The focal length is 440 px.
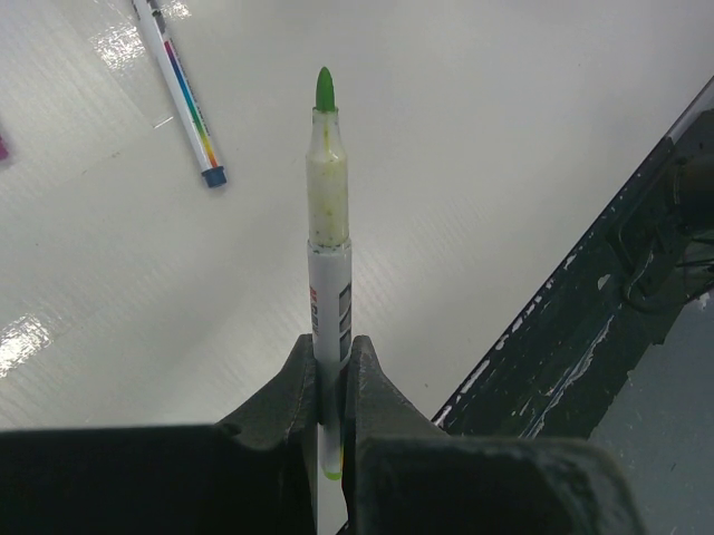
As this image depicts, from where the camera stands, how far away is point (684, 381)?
1.243 feet

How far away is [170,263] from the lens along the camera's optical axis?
194 mm

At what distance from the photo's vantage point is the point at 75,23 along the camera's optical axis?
177 mm

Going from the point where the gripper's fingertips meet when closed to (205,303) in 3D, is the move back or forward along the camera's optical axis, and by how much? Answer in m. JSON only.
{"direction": "forward", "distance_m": 0.052}

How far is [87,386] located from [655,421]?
40.9cm

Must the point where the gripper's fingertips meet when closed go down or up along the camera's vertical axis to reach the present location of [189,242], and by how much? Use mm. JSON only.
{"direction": "up", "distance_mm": 38}

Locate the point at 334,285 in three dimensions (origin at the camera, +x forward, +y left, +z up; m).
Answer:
(0.098, 0.006, -0.003)

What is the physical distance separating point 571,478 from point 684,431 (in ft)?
1.502

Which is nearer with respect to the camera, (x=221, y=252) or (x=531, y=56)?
(x=221, y=252)

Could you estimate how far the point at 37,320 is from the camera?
0.171 meters

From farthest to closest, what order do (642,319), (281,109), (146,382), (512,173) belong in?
(642,319), (512,173), (281,109), (146,382)

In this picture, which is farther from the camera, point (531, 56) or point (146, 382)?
point (531, 56)

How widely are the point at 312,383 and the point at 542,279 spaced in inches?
9.88

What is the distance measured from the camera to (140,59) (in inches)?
7.41

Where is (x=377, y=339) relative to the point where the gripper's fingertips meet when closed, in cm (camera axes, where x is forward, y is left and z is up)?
(9.5, -1.7, -1.3)

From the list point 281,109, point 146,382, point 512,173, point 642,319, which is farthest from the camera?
point 642,319

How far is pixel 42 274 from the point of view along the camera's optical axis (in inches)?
6.75

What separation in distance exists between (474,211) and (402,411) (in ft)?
0.706

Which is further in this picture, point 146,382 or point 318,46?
point 318,46

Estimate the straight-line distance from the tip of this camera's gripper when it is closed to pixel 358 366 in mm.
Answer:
38

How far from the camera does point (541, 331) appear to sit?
0.993ft

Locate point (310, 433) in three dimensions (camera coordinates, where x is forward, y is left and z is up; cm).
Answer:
(8.1, 1.0, -3.0)

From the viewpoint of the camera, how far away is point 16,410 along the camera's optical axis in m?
0.167

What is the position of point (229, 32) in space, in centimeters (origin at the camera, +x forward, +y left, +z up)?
(20.6, 6.4, 11.5)

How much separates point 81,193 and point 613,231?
0.350 metres

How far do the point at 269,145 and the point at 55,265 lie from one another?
4.22 inches

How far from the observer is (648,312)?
35.3cm
